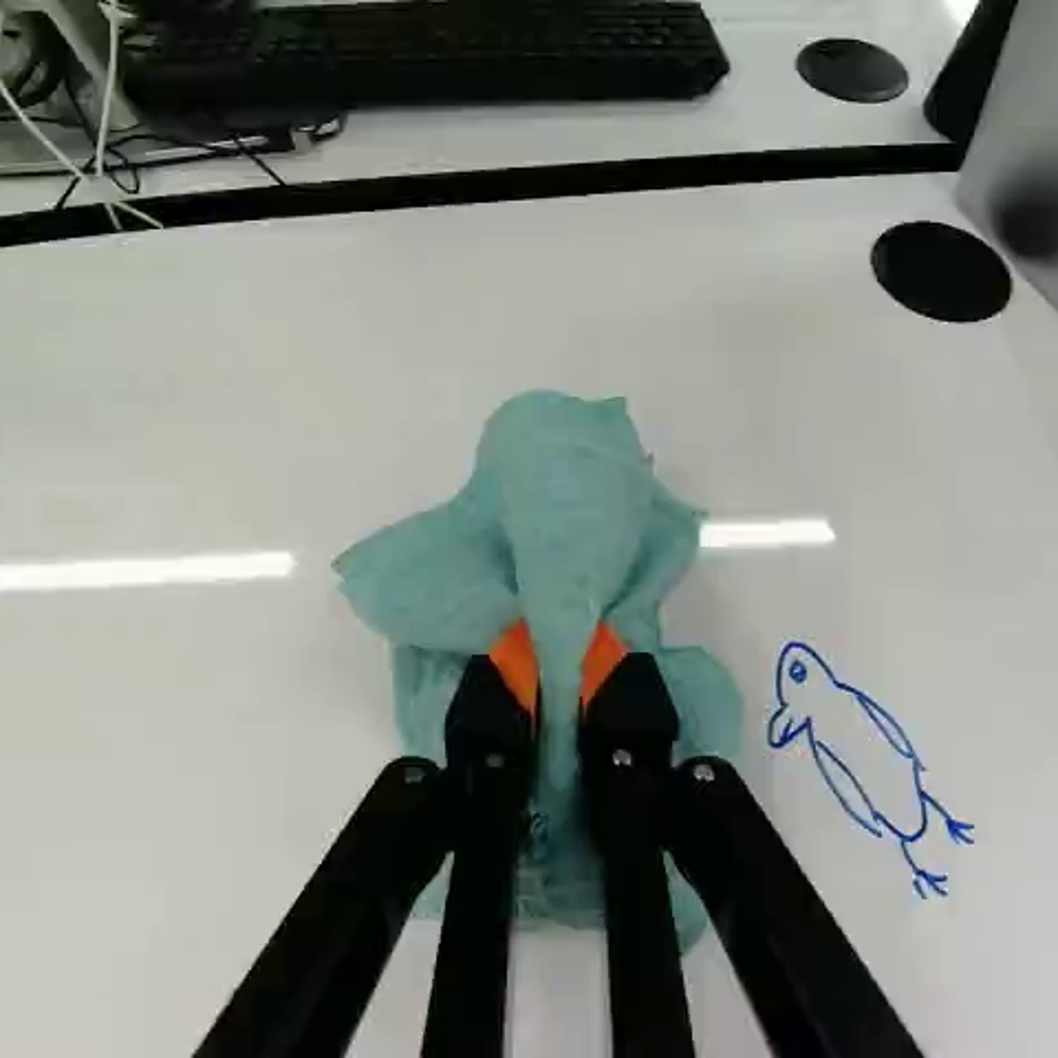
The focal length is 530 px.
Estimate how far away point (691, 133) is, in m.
0.388
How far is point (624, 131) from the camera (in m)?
0.390
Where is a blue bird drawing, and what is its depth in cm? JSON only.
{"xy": [865, 761], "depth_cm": 23.4}
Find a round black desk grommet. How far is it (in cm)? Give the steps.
Location: (942, 270)
Opposite edges: (871, 249), (1011, 295)
Size in pixels = sqrt((1011 - 871)**2 + (295 - 249)**2) = 147 px
Physical size ~ 9.2 cm
Depth = focal length * physical size / size in pixels = 530 * 9.2 / 147 = 33.2 cm
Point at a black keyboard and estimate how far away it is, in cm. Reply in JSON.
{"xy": [426, 54], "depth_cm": 37.6}
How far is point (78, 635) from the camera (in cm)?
25.7
